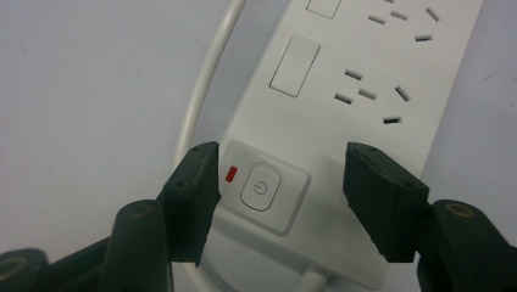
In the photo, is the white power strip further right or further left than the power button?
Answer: right
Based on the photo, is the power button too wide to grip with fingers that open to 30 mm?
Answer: no
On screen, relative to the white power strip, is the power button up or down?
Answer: down
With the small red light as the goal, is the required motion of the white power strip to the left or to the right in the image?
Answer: left
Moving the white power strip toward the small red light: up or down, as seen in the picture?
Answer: down
